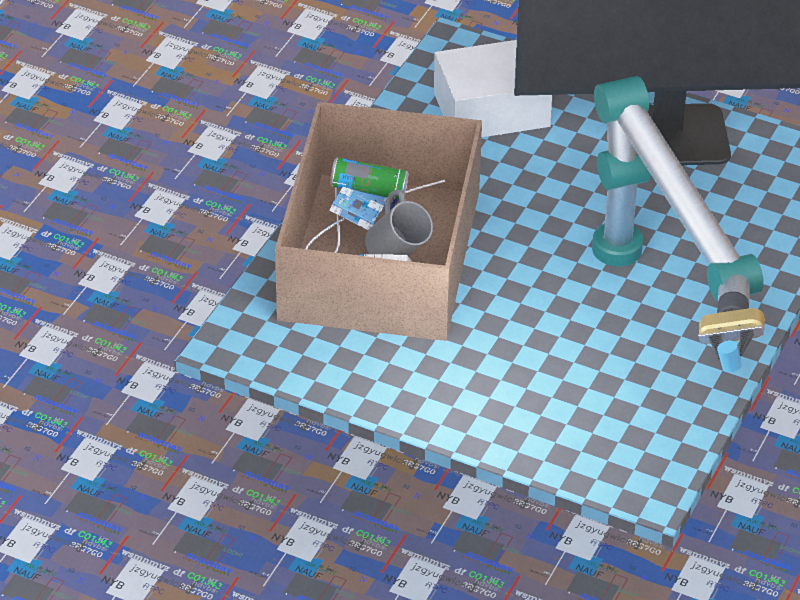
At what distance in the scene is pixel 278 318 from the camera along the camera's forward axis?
5115 millimetres

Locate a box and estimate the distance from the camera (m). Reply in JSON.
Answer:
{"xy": [487, 89], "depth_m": 5.433}

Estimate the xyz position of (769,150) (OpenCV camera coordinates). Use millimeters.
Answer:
(690, -279, 5468)

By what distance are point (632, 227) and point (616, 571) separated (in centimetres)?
79.9

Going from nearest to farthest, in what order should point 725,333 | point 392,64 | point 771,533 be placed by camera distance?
1. point 725,333
2. point 771,533
3. point 392,64

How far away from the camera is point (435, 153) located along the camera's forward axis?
531.9 centimetres

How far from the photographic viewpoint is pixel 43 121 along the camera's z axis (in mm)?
6630

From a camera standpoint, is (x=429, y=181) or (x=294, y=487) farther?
(x=294, y=487)

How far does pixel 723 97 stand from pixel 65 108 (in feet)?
4.936

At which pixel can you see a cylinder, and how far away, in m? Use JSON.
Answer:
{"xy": [729, 356], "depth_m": 4.812}

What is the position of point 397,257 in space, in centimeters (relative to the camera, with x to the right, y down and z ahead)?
(-0.4, -7.3, 505.1)

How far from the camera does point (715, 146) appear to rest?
545.9 cm

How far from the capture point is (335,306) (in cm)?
507.3

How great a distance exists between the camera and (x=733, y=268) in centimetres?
496.4

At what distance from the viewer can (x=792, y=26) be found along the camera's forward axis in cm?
532.4

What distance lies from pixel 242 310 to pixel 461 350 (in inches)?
15.53

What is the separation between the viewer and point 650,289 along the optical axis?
5.187 m

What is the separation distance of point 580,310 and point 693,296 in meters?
0.205

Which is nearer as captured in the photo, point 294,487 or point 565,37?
point 565,37
